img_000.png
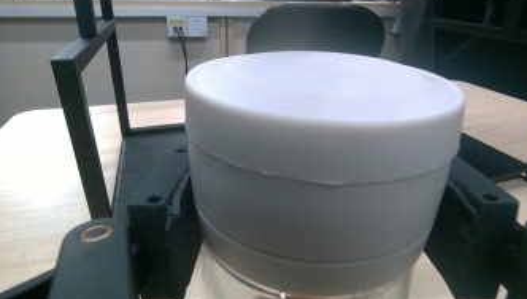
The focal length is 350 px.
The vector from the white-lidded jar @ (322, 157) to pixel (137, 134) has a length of 0.47 m.
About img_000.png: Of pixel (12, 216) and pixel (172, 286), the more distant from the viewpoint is pixel (12, 216).
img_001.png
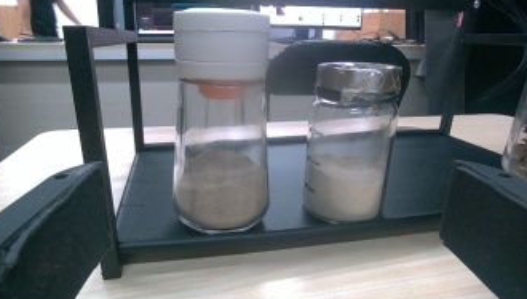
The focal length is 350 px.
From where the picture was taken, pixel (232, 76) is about 0.22 m away.
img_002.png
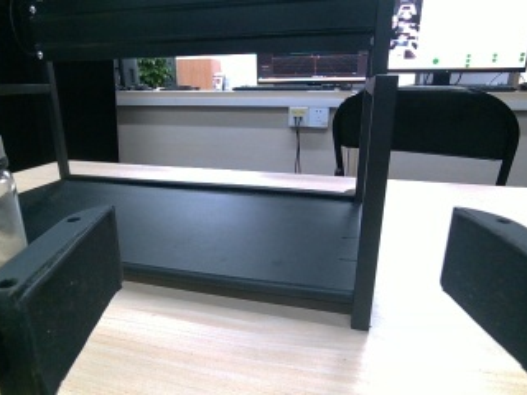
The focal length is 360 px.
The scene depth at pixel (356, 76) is 2.01 m.
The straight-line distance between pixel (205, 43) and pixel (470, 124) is 0.86 m.
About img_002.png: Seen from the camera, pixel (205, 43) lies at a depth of 0.43 m.
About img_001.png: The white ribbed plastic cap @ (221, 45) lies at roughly 0.21 m from the camera.
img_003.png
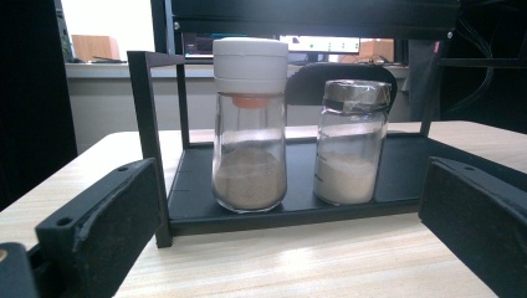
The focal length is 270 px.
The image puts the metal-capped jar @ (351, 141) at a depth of 0.27 m.
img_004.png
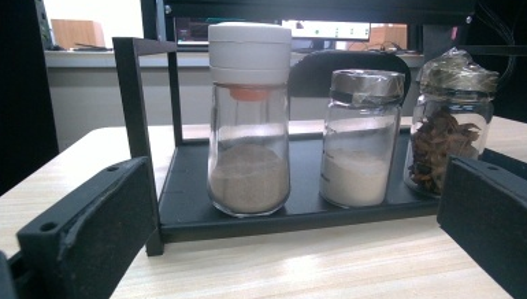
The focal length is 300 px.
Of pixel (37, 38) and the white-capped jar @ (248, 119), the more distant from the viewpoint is pixel (37, 38).
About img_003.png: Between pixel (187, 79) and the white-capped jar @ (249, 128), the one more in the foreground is the white-capped jar @ (249, 128).
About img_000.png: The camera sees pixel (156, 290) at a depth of 0.08 m.
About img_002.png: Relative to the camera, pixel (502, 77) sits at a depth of 1.90 m.
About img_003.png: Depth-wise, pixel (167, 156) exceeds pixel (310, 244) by 0.22 m.
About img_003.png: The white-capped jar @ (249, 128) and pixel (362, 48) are 2.51 m apart.
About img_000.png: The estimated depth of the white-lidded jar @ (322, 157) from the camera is 0.06 m.
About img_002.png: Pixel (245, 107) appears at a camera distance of 1.83 m.
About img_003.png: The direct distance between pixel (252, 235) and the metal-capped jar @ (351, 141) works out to 0.13 m.
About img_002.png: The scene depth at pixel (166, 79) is 2.37 m.
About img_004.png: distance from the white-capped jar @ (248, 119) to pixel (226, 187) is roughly 0.06 m
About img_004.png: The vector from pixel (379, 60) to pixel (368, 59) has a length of 0.04 m.
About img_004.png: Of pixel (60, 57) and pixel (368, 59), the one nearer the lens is pixel (368, 59).
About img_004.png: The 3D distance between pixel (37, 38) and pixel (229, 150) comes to 1.38 m.
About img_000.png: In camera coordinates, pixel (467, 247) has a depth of 0.07 m.
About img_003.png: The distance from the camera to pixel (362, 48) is 2.41 m.
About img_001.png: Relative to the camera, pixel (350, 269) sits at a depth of 0.26 m.
